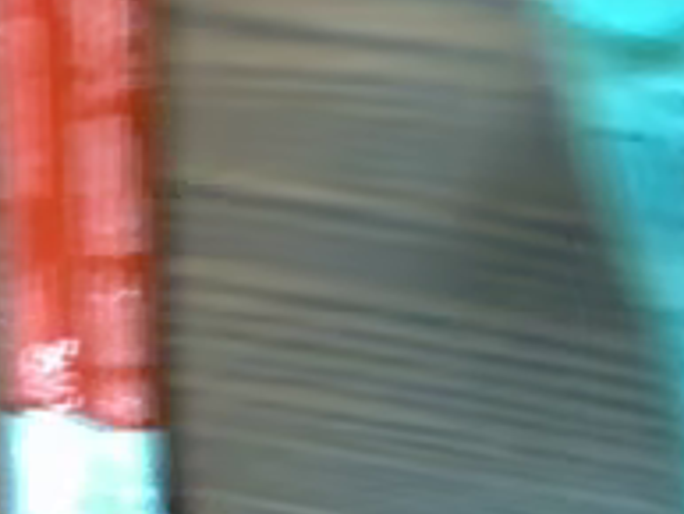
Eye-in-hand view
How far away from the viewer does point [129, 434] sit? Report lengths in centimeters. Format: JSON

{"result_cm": 20.8}

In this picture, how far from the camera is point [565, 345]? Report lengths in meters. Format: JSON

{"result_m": 0.188}

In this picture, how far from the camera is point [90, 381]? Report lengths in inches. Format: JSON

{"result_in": 8.1}

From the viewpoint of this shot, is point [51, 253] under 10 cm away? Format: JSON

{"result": false}

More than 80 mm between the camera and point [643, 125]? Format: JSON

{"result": true}

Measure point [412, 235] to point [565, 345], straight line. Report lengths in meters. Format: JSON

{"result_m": 0.031}

